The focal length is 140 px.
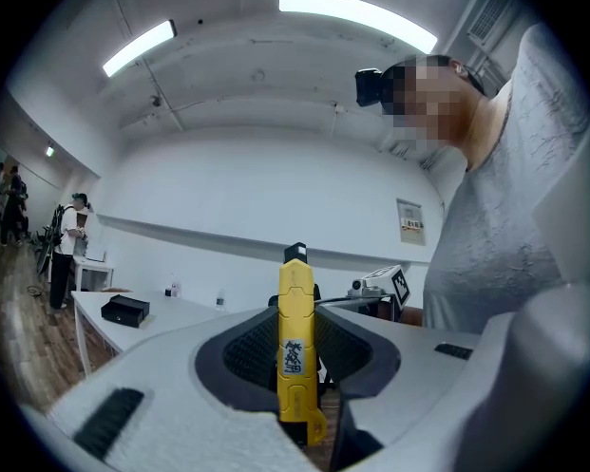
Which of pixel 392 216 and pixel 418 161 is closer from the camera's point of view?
pixel 392 216

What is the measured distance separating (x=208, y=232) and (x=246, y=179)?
0.675 m

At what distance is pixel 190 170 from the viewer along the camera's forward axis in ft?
4.718

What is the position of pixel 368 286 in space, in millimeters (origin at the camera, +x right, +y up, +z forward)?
(128, -88, 230)

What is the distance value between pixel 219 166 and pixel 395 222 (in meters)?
2.083

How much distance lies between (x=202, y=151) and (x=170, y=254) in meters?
1.340

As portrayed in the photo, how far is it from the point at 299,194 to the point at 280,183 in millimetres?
230

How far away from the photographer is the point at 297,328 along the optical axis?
0.094 m

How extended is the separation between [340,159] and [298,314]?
1.865 meters

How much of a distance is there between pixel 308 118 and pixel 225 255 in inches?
75.37

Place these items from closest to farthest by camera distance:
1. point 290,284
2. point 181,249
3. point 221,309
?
point 290,284 → point 221,309 → point 181,249

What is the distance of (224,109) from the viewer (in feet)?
4.675

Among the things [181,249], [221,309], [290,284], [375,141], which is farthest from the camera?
[375,141]

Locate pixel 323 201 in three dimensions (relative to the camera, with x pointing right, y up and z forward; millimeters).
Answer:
(285, 344, 1410)

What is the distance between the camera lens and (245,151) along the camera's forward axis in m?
1.535

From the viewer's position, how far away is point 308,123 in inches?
62.97

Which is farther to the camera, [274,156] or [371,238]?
[274,156]

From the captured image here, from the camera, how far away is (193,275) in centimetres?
129.4

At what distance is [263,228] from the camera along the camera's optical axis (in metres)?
1.301

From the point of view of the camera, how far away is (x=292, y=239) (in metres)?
1.288

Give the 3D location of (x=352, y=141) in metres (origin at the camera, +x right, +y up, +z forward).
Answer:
(0.792, 1.283, 1.690)

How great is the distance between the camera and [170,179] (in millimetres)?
1398

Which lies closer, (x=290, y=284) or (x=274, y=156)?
(x=290, y=284)
